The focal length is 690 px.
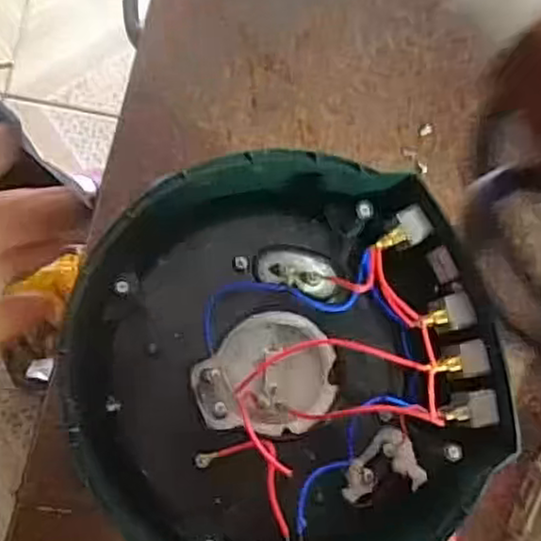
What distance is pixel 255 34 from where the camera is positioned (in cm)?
63.1

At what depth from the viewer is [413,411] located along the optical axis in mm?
406

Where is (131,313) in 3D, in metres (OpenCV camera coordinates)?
(-0.088, 0.028, 0.427)

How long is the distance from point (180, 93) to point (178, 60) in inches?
1.14

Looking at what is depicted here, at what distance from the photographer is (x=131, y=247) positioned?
0.419 meters

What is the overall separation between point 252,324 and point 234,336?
0.046 ft

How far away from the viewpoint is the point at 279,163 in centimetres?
41.3

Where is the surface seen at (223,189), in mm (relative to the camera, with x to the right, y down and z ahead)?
(-29, -48, 419)

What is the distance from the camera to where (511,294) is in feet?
1.325

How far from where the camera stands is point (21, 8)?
55.53 inches

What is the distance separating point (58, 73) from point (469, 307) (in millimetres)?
1198

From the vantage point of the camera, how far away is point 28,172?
89.5 cm

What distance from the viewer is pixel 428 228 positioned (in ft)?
1.391

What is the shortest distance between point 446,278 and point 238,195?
0.136m

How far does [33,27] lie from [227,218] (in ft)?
3.836

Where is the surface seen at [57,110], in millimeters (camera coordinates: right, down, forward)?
(-429, -318, 1384)

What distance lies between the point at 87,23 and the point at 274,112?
951mm

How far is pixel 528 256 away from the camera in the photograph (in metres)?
0.397
